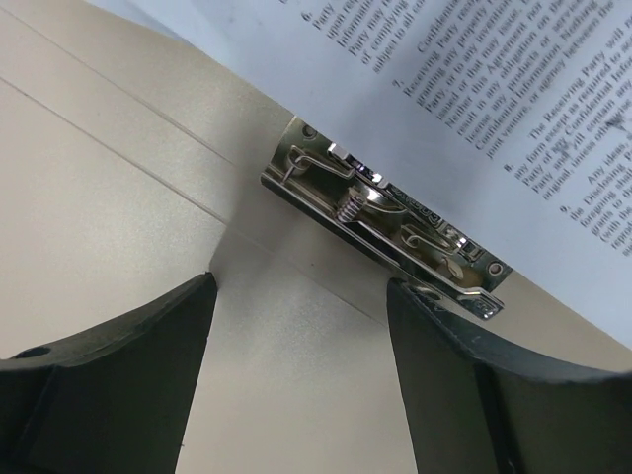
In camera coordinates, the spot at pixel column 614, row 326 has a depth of 6 in.
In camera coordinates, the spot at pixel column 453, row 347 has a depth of 3 in.
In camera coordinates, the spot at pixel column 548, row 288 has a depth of 6 in.
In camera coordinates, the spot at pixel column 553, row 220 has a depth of 6 in.
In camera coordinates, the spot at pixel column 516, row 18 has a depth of 5 in.
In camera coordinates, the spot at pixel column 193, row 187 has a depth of 6 in.
